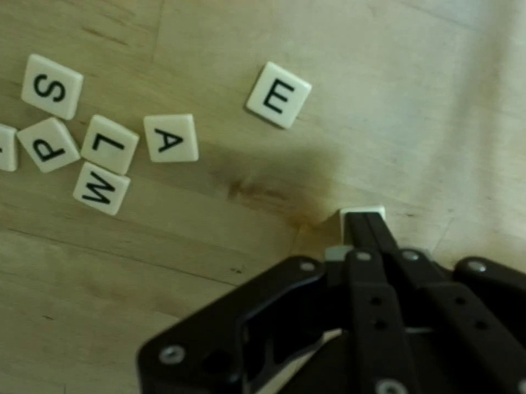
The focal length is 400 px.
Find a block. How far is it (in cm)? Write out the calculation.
Position in the image: (52, 83)
Edges: (42, 109), (61, 64)
Size in pixels = sqrt((61 - 42)^2 + (109 - 64)^2) = 49 px
Physical size: about 1.9 cm
Distance from the camera = focal length * physical size / size in pixels = 400 * 1.9 / 49 = 15.5 cm
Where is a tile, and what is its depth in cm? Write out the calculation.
Position in the image: (45, 138)
Edges: (39, 123), (59, 168)
Size in pixels = sqrt((59 - 39)^2 + (168 - 123)^2) = 49 px
Physical size: about 1.9 cm
Distance from the camera = focal length * physical size / size in pixels = 400 * 1.9 / 49 = 15.5 cm
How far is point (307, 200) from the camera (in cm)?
17.1
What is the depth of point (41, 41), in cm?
14.7
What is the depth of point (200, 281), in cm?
19.1
